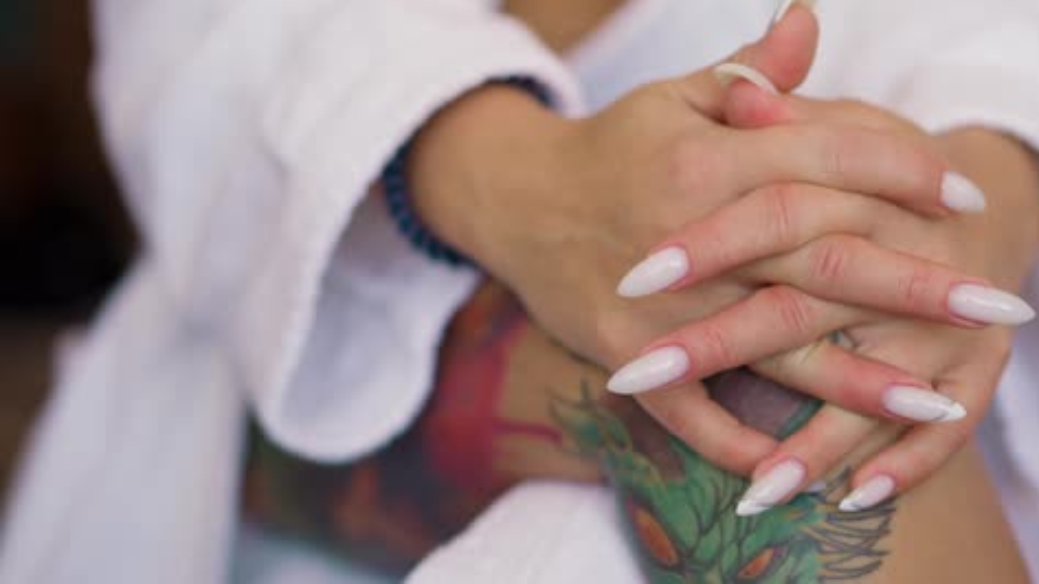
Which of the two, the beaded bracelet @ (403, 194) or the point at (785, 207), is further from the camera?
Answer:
The beaded bracelet @ (403, 194).
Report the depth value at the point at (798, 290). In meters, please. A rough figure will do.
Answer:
0.51 meters.
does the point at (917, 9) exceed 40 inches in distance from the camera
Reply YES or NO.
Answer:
NO.
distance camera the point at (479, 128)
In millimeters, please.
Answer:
585 millimeters.
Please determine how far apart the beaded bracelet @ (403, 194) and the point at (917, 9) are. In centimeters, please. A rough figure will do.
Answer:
18 centimeters.
